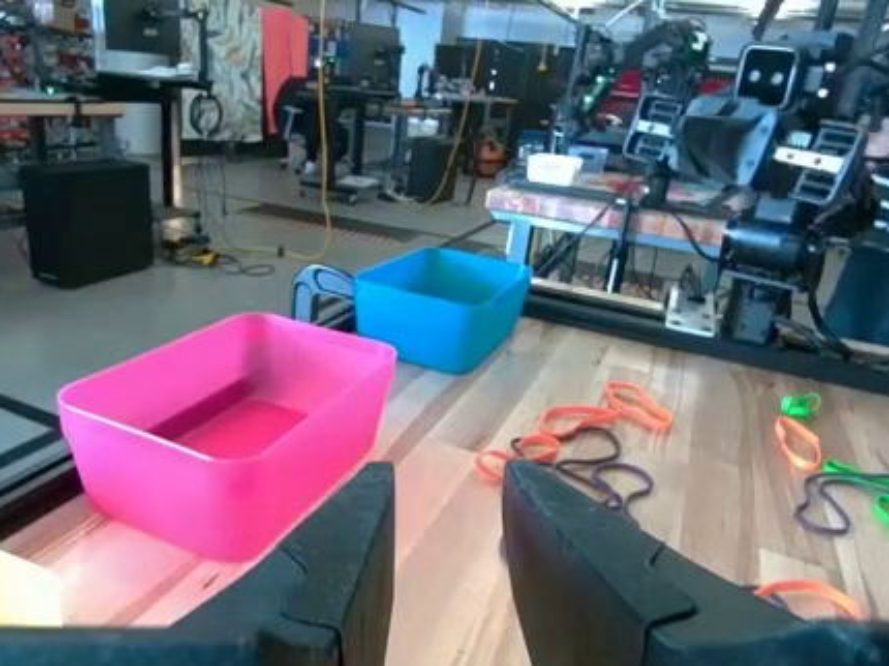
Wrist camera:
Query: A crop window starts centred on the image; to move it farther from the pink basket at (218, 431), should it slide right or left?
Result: right
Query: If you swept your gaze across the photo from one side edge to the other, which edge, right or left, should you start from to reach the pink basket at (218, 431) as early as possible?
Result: left
